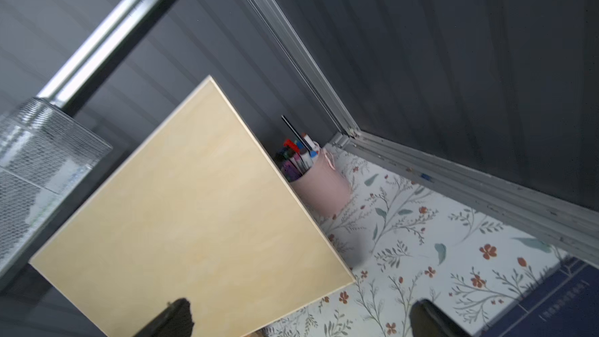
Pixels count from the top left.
The gripper's remaining advance to be level with the board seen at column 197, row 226 is nineteen centimetres.
With respect to the fingers, the board is located on the left.
